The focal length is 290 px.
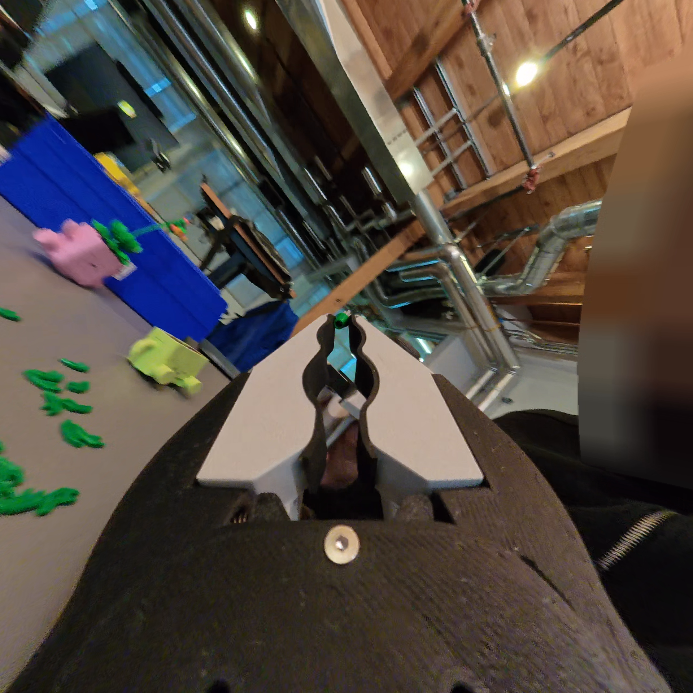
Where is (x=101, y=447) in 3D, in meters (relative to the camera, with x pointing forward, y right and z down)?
(0.173, -0.146, 0.060)

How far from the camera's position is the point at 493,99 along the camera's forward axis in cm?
235.9

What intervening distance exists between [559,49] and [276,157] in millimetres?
4204

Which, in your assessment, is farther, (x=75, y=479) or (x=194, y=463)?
(x=75, y=479)

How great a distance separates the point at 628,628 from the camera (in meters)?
0.18

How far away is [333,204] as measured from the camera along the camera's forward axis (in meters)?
4.78

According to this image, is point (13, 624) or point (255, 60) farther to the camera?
point (255, 60)

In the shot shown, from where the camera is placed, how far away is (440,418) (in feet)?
0.26

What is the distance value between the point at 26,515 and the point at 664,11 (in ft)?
9.63

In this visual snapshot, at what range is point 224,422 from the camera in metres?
0.08

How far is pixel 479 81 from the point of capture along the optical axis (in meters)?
2.41

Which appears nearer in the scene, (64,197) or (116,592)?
(116,592)

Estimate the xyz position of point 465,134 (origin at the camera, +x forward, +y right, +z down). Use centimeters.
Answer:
(282.2, 115.1, -205.5)

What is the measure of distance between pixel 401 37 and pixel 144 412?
3.77m

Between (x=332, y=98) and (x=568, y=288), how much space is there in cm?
339.4

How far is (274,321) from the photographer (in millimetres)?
2209

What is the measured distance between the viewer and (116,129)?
1.69m

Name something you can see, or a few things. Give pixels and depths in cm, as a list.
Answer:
- pink pot [80, 258]: 30.2 cm
